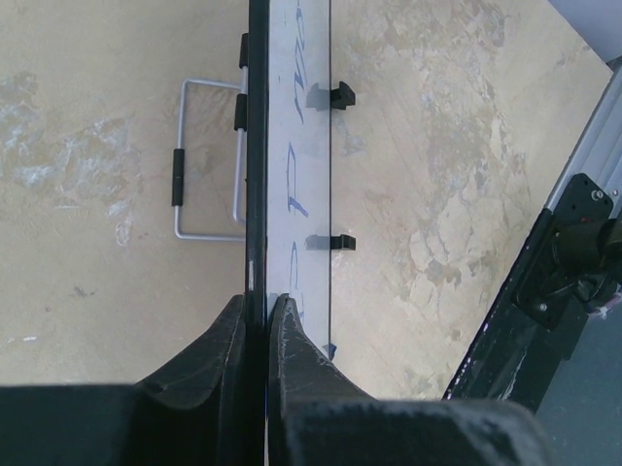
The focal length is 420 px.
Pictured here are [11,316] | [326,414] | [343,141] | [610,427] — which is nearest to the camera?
[326,414]

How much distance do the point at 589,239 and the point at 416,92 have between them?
0.823ft

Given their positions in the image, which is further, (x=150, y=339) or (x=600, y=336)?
(x=600, y=336)

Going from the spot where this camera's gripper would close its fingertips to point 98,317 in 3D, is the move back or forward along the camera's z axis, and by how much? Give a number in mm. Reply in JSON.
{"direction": "forward", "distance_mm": 201}

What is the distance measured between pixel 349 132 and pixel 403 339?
230 mm

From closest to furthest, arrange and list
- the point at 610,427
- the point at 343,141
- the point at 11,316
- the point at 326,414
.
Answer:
the point at 326,414 < the point at 11,316 < the point at 343,141 < the point at 610,427

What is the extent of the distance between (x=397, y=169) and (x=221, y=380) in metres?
0.420

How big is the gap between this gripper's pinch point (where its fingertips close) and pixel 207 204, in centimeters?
26.1

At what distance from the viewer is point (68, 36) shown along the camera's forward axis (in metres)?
0.358

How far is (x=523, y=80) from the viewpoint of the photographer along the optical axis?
546mm

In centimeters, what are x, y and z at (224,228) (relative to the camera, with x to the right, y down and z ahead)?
(-8.3, -0.4, 39.4)

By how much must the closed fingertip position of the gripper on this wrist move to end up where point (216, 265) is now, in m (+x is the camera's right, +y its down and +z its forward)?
(-0.072, 0.005, 0.241)

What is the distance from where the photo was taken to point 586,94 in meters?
0.585

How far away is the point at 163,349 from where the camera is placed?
36.6 cm

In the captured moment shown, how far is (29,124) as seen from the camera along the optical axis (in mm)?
341

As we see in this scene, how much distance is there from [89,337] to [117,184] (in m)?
0.135

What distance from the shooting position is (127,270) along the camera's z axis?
0.360 meters

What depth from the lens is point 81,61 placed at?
36.0cm

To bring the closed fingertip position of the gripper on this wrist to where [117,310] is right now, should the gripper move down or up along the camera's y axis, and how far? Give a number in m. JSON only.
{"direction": "down", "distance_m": 0.042}

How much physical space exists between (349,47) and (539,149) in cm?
28.0

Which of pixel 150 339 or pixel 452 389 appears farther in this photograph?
pixel 452 389

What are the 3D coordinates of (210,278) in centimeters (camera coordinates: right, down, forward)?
(-9.5, 4.2, 38.5)

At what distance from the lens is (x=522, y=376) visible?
499 millimetres

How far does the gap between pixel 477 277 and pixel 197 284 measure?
320 mm

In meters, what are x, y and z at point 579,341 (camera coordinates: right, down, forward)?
(0.332, 0.135, 0.535)

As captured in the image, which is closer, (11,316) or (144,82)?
(11,316)

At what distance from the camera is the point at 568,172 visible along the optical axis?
1.834ft
